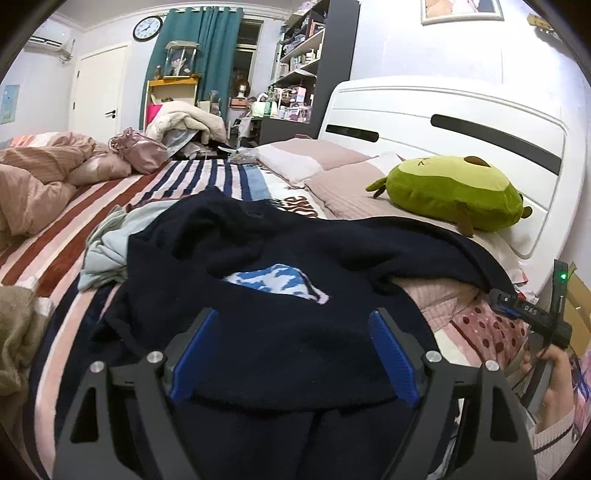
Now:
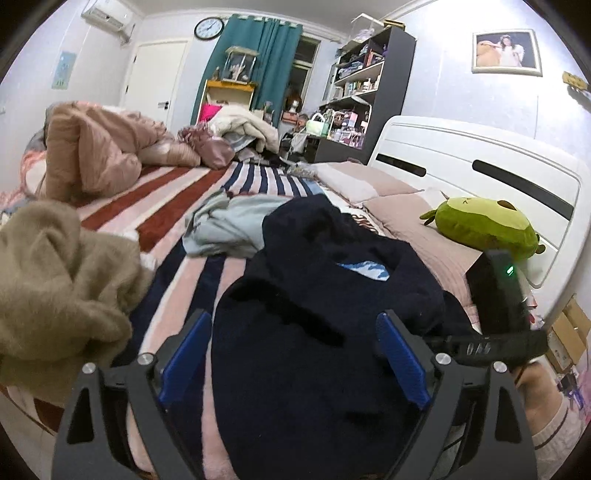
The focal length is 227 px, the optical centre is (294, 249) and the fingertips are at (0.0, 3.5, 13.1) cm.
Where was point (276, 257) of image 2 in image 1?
[137, 286]
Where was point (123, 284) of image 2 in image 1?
[12, 340]
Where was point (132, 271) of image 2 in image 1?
[20, 325]
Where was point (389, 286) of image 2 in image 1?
[289, 304]
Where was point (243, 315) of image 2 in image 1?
[109, 359]
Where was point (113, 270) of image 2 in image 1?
[9, 326]
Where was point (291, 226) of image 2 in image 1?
[160, 240]
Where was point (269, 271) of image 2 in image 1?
[125, 308]
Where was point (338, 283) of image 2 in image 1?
[222, 305]
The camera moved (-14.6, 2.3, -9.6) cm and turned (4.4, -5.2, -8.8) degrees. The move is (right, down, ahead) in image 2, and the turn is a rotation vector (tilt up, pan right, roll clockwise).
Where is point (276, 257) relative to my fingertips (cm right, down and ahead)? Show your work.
In image 1: (137, 286)
Lens distortion: too large to triangulate
Estimated depth ≈ 32.4 cm
Right of the camera = (x − centre x) × depth ÷ focal length = (276 − 294) × 32.4 ÷ 227 = -2.6 cm
Down from the camera = (y − centre y) × depth ÷ focal length = (257 − 249) × 32.4 ÷ 227 = 1.1 cm
Offset = (right, down, depth) − fingertips = (-2.6, 1.1, 32.4) − (0.0, 3.5, 13.1) = (-2.6, -2.4, 19.3) cm
Would closing now pinch that exact spot? no
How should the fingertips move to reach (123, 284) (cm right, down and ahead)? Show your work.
In image 1: (12, 340)
Lens distortion: too large to triangulate
Estimated depth ≈ 19.4 cm
Right of the camera ≈ -18.8 cm
Down from the camera ≈ 3.8 cm
Offset = (right, down, depth) − fingertips = (-18.8, 3.8, 19.4) − (0.0, 3.5, 13.1) = (-18.8, 0.3, 6.3) cm
Would closing now pinch that exact spot? no
